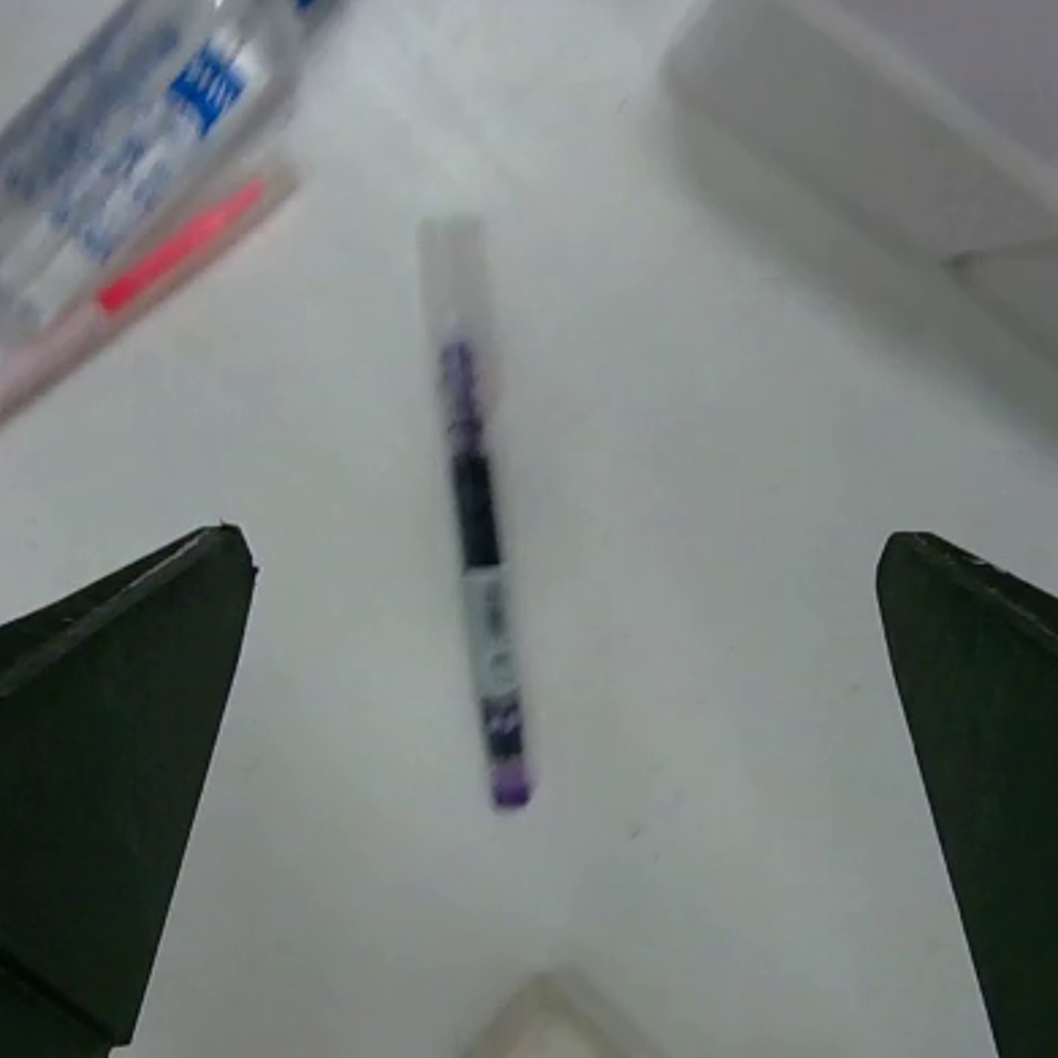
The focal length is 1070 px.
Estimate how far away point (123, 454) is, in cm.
24.1
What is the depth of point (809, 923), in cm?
27.6
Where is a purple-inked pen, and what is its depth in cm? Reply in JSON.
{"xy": [454, 278], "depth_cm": 25.6}
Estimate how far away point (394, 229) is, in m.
0.25
